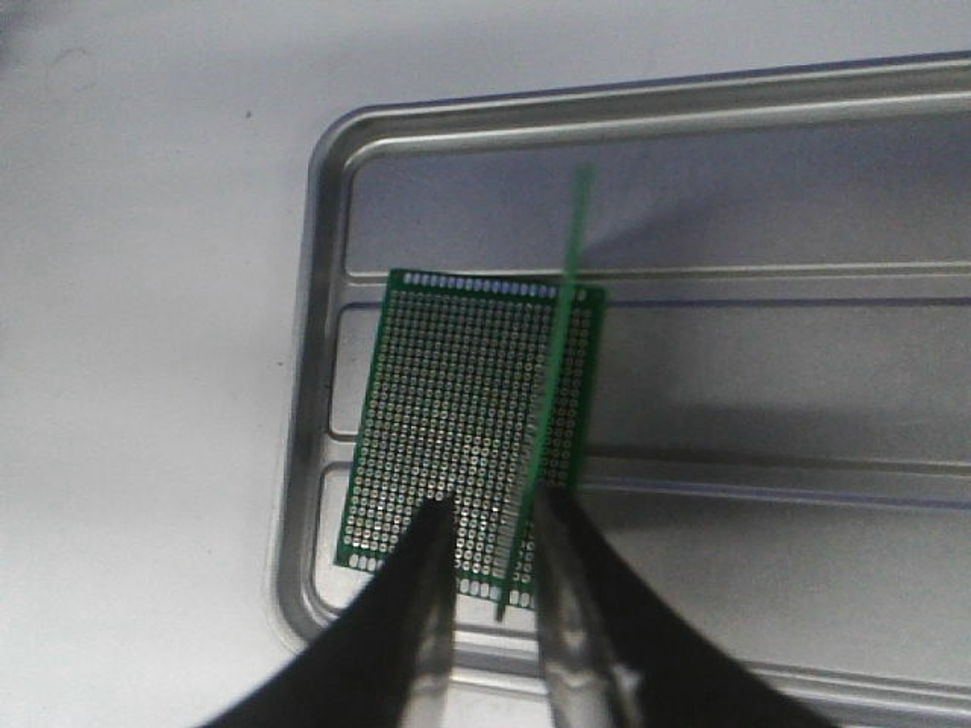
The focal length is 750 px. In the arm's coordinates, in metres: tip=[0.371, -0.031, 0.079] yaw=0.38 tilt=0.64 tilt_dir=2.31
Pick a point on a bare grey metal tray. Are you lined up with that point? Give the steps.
Bare grey metal tray: pixel (777, 251)
Where the gripper would land if lowered straight down: (572, 541)
Error right in the image ≈ 0.054 m
Error up in the image ≈ 0.067 m
Image right, in the arm's axes = (cos(yaw), sin(yaw)) = (cos(0.38), sin(0.38)) = (0.929, 0.371)
Image up, in the arm's axes = (-sin(yaw), cos(yaw)) = (-0.371, 0.929)
Move = error right · image right + error up · image up = 0.054 · (0.929, 0.371) + 0.067 · (-0.371, 0.929) = (0.025, 0.082) m
New position = tip + move = (0.371, -0.031) + (0.025, 0.082) = (0.396, 0.051) m
Distance to move = √(0.025² + 0.082²) = 0.086 m
Lined up (within 0.02 m)? 0.086 ≥ 0.02, so no
